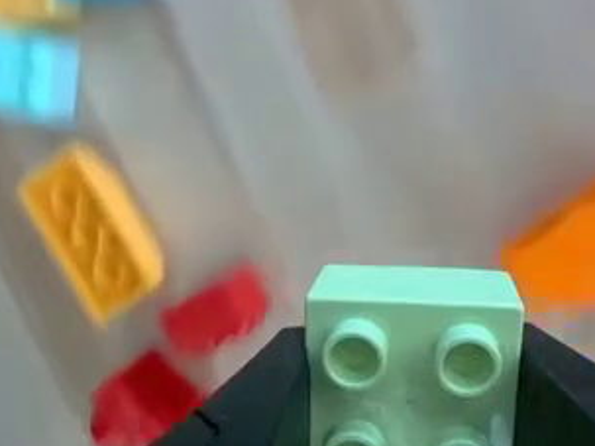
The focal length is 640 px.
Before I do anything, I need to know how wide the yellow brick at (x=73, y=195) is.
I'd put it at 1.5 inches.
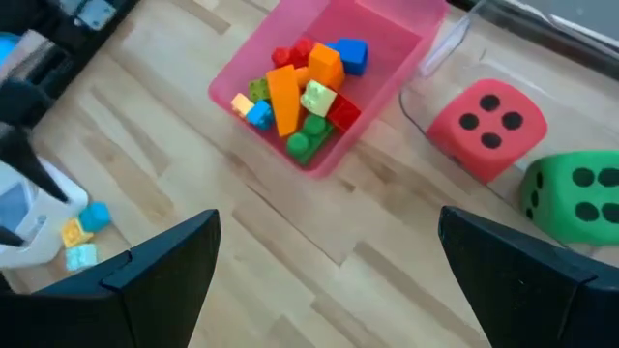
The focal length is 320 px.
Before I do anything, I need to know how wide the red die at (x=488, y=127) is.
I'd put it at 3.4 inches.
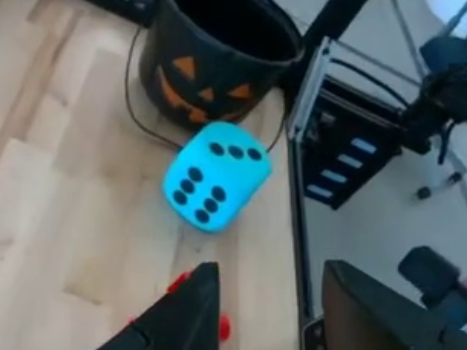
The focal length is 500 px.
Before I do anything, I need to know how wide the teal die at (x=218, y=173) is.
I'd put it at 4.2 inches.
